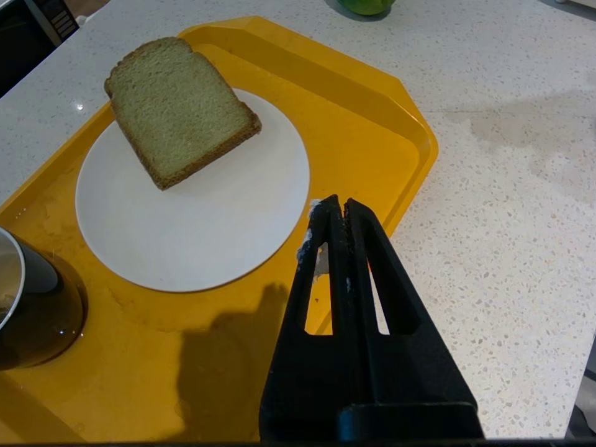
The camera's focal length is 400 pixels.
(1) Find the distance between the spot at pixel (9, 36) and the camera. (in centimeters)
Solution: The estimated depth of the spot at pixel (9, 36) from the camera is 130.0 centimeters.
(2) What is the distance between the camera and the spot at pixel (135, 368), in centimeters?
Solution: In this image, the depth of the spot at pixel (135, 368) is roughly 30.3 centimeters.
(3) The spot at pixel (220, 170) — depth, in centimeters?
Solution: The estimated depth of the spot at pixel (220, 170) from the camera is 36.8 centimeters.
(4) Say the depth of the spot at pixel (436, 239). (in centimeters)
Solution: The camera is separated from the spot at pixel (436, 239) by 34.3 centimeters.
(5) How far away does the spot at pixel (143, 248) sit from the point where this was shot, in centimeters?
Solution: Measured from the camera, the spot at pixel (143, 248) is 33.8 centimeters away.
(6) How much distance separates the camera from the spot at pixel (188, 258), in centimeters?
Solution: The z-distance from the camera to the spot at pixel (188, 258) is 33.4 centimeters.
